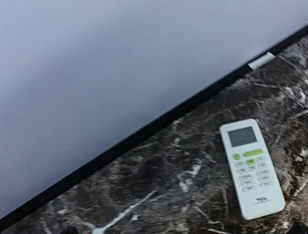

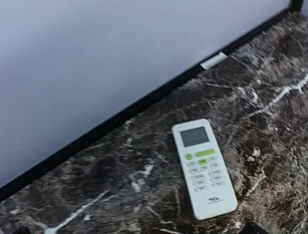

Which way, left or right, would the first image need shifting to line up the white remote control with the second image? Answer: Left
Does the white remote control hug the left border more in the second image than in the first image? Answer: Yes
